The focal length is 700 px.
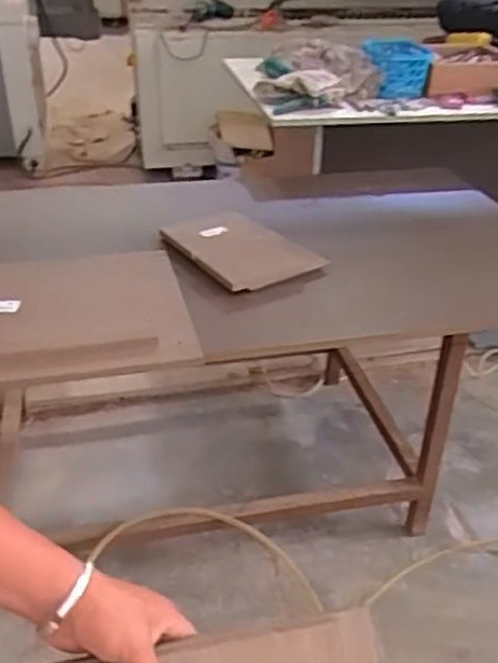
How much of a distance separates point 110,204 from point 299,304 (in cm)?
56.3

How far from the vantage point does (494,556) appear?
5.255ft

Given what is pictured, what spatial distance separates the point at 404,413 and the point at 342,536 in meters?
0.543

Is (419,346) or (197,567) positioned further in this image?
(419,346)

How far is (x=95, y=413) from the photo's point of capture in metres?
1.980

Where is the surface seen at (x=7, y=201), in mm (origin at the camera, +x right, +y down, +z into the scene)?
(-555, -299, 1620)

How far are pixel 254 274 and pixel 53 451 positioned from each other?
880 mm

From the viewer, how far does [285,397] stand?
205.5 cm

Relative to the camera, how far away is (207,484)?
74.18 inches

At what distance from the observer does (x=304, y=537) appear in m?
1.637

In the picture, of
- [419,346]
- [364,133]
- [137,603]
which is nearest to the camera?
[137,603]

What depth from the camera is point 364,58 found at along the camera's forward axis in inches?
75.67

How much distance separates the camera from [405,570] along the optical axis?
5.131 feet

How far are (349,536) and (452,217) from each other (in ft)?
2.642

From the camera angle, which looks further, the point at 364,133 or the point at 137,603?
the point at 364,133

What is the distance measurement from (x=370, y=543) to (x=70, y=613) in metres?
1.219

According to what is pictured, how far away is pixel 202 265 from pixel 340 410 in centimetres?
80.2

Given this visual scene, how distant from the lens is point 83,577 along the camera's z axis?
21.14 inches

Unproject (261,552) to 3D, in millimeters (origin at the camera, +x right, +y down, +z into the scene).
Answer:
(28, 499, 1587)

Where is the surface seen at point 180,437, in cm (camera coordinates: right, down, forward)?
(-18.9, 29.2, 194.1)

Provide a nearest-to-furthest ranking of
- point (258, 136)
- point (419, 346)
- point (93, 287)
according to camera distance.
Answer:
1. point (93, 287)
2. point (419, 346)
3. point (258, 136)

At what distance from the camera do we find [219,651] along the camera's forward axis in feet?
1.805

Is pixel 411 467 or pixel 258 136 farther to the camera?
pixel 258 136
